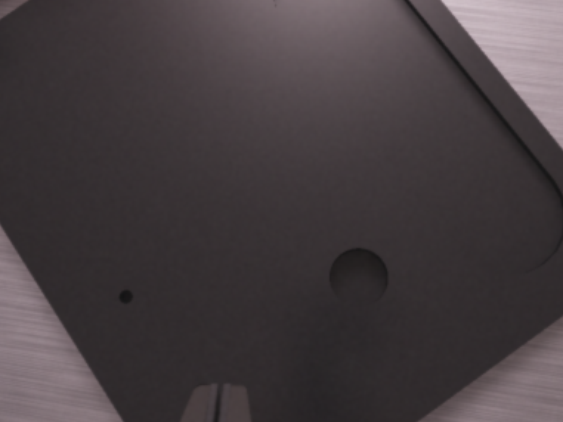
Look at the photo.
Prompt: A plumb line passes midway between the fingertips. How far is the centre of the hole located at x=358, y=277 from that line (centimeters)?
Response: 4cm.

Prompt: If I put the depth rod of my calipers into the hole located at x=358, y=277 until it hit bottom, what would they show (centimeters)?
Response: 1cm.

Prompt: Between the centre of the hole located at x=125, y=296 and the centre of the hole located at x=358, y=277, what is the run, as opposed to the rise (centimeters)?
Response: 8cm.

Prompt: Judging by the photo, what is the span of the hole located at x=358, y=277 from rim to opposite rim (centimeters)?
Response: 2cm.

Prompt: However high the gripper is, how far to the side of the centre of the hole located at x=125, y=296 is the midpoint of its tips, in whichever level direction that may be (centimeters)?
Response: 6cm.

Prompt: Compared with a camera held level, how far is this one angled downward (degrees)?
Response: 79°.

